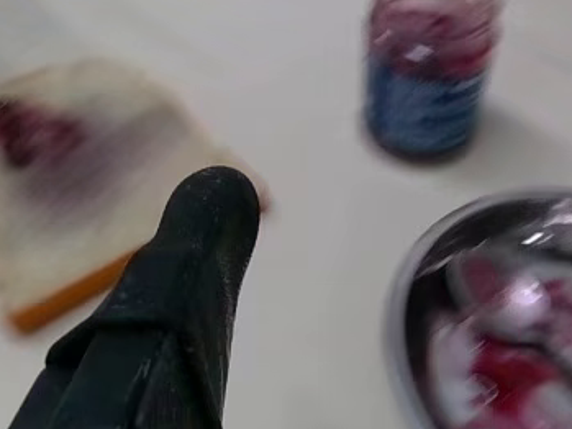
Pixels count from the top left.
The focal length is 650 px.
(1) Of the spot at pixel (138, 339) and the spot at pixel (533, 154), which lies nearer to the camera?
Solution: spot at pixel (138, 339)
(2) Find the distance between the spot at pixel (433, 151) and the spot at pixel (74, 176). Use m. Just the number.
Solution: 0.157
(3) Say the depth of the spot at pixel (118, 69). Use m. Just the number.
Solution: 0.323
